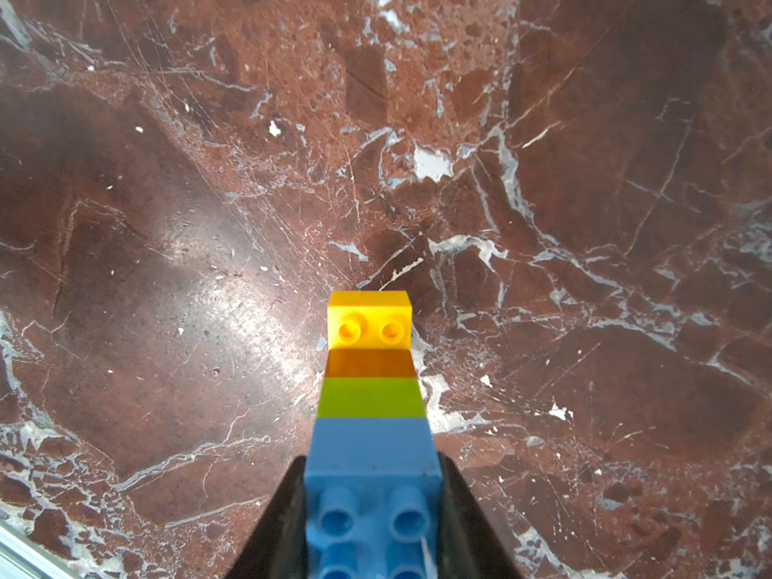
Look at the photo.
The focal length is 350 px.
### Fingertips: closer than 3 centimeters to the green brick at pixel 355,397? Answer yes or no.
yes

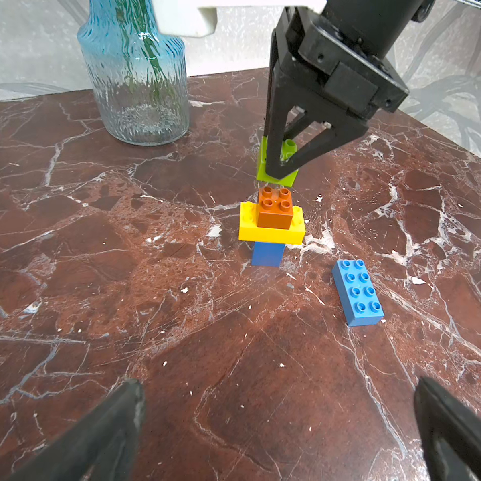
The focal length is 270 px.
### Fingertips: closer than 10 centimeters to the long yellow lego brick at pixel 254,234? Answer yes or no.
no

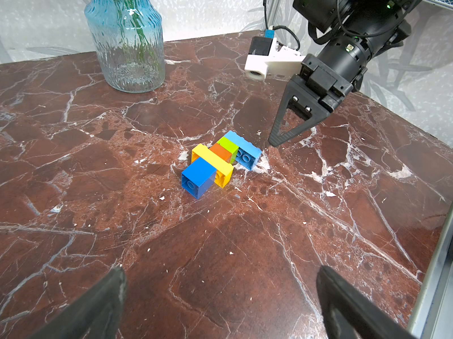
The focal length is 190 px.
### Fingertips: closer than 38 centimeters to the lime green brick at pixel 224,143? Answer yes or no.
yes

